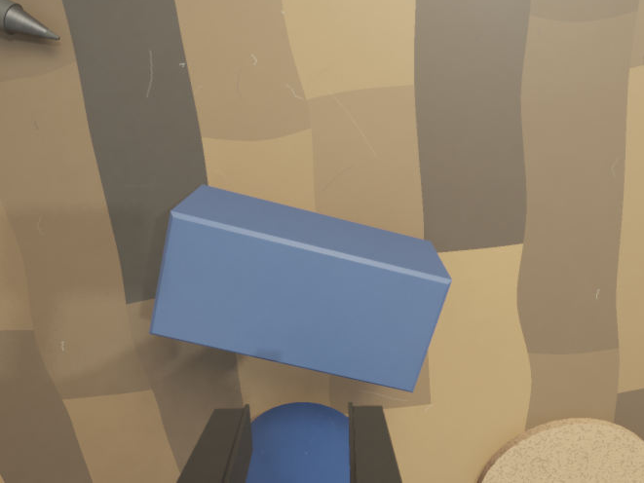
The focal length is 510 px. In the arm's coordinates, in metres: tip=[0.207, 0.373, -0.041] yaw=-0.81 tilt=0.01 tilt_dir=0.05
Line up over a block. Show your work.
Block: pixel (298, 288)
Where the gripper would land: (312, 306)
Offset right in the picture ≈ -0.004 m
Offset up in the picture ≈ 0.006 m
Picture right, in the arm's axes = (cos(yaw), sin(yaw)) = (cos(-0.81), sin(-0.81)) = (0.689, -0.724)
Picture up, in the arm's axes = (-sin(yaw), cos(yaw)) = (0.724, 0.689)
Move = offset right · picture right + offset up · picture up = -0.004 · (0.689, -0.724) + 0.006 · (0.724, 0.689) = (0.002, 0.007) m
New position = tip + move = (0.207, 0.373) + (0.002, 0.007) = (0.209, 0.380) m
Length of the move = √(0.002² + 0.007²) = 0.007 m
Lined up before the move (within 0.02 m)? 0.007 < 0.02, so yes
